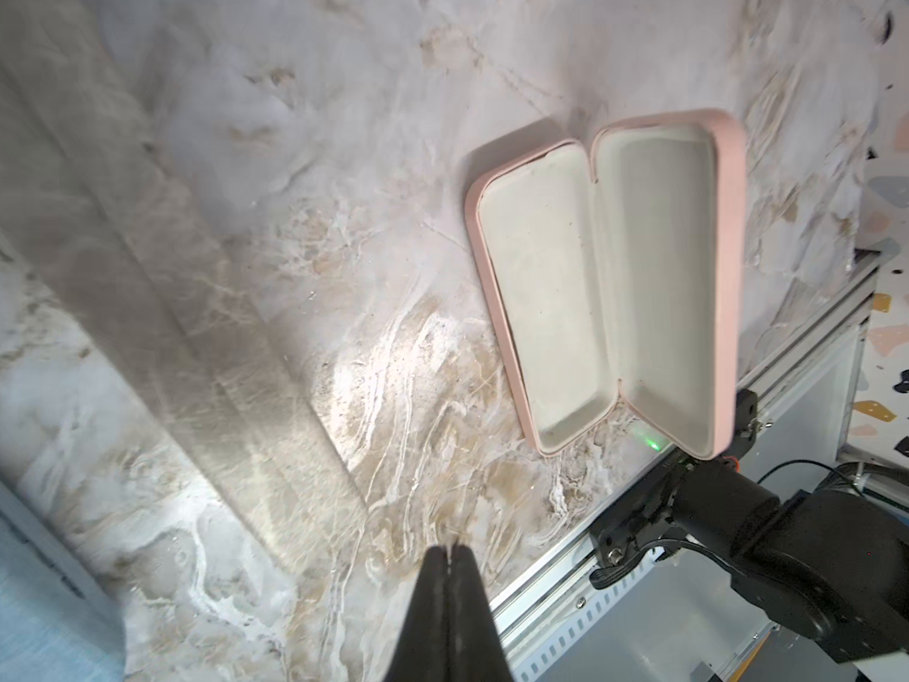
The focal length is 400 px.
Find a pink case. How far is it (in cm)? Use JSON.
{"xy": [647, 216], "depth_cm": 18.5}
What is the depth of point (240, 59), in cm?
14.0
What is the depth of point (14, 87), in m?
0.076
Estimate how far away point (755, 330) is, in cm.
35.3
